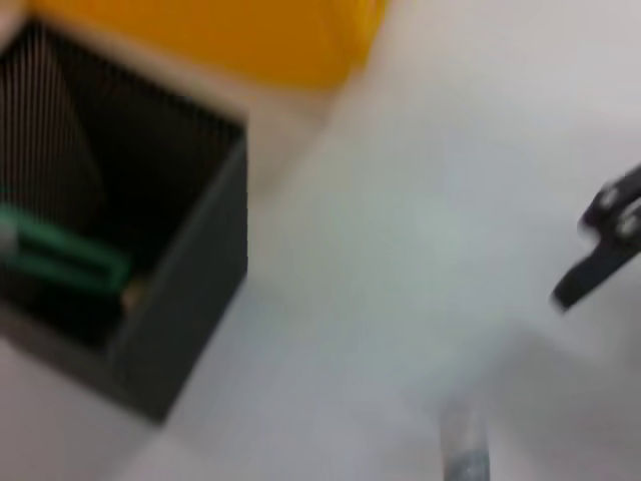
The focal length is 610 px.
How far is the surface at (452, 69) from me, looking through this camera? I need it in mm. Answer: 318 millimetres
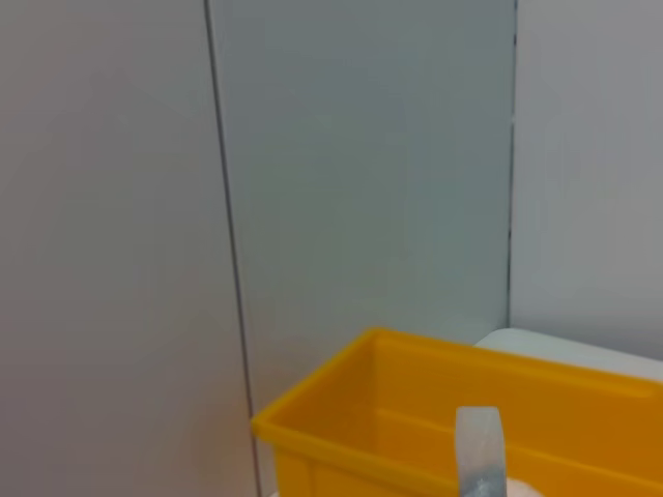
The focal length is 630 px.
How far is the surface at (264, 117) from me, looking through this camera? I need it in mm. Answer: 406 millimetres
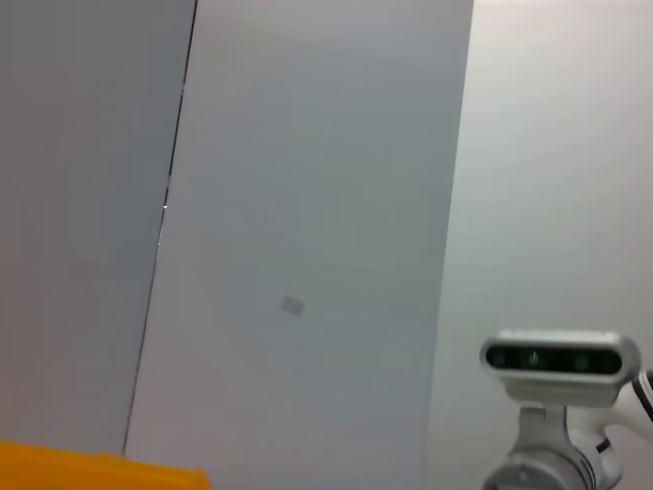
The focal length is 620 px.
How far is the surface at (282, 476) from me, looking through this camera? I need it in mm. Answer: 833 millimetres
